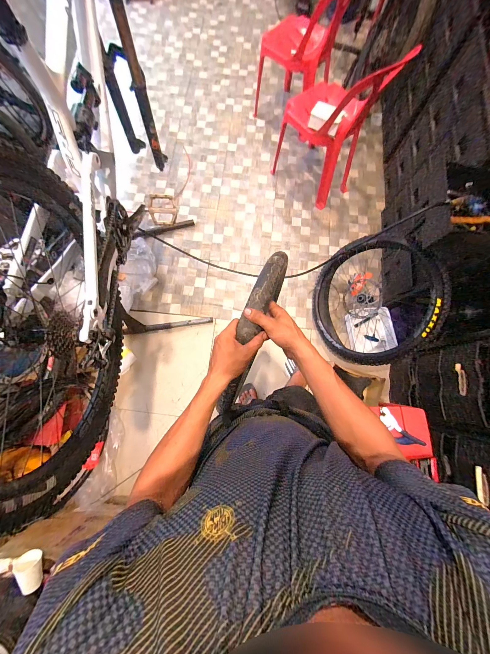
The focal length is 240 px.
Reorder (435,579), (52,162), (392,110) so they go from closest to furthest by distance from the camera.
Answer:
(435,579), (52,162), (392,110)

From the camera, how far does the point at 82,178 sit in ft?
2.002

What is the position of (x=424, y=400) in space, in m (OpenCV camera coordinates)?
(0.832, 0.340, 1.119)

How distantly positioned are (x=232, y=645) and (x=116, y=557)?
125 millimetres

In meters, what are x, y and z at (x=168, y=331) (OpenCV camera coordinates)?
(-0.465, 0.030, 1.475)

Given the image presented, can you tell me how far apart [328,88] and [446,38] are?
62.9cm

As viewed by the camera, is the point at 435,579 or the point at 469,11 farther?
the point at 469,11

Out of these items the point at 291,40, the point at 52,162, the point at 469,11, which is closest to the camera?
the point at 52,162

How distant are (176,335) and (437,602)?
4.712ft

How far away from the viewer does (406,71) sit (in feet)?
5.201

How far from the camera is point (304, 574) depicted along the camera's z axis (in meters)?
0.167

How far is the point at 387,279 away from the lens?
57.39 inches

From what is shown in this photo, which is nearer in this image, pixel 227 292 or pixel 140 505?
pixel 140 505

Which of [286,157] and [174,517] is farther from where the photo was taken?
[286,157]

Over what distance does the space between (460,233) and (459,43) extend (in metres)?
1.028

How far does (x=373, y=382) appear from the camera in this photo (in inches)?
51.56

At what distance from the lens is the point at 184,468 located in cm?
39.8

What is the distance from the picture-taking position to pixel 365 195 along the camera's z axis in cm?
170.2

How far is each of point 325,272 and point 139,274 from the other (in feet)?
3.759

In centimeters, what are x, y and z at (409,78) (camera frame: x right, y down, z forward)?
(105.2, -159.0, 155.1)

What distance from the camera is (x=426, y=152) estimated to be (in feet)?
4.286

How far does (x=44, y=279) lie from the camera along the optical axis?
2.024 feet

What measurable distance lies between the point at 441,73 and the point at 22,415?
2.666 meters
